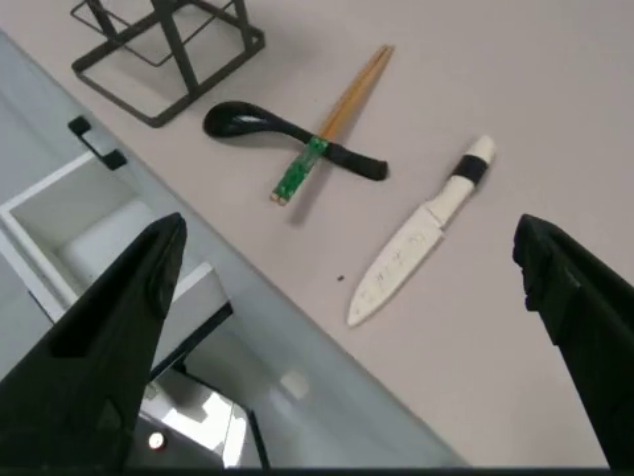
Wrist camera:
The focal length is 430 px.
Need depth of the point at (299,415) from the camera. Roughly 91.3 centimetres.
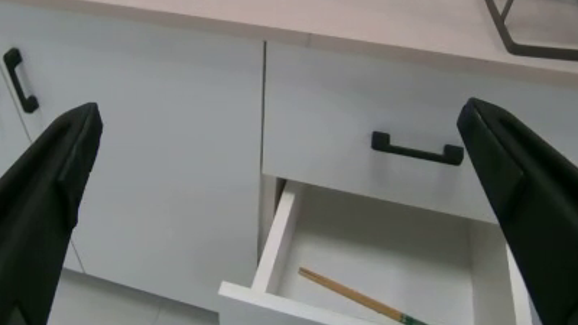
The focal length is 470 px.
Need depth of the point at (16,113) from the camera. Roughly 68.2 centimetres.
